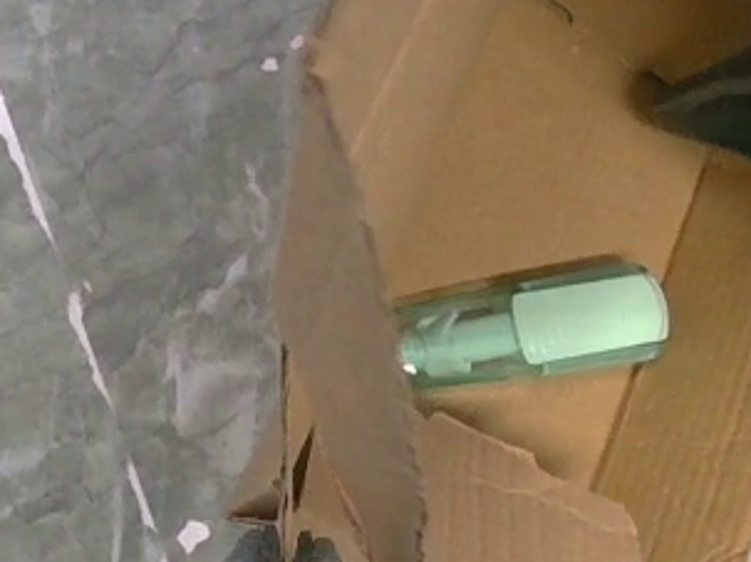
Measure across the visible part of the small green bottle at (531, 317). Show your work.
Physical span: about 2.6 cm
Edges: (526, 277), (540, 375)
Apparent span = sqrt((540 - 526)^2 + (375 - 277)^2) = 99 px
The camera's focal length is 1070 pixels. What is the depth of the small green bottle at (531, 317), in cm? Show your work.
Distance from the camera = focal length * physical span / apparent span = 1070 * 2.6 / 99 = 28.1 cm
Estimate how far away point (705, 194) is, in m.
0.310
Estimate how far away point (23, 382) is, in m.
0.242
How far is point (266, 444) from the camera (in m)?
0.255
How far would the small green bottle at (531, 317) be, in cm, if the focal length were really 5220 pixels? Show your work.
Distance from the camera = focal length * physical span / apparent span = 5220 * 2.6 / 99 = 137.1 cm
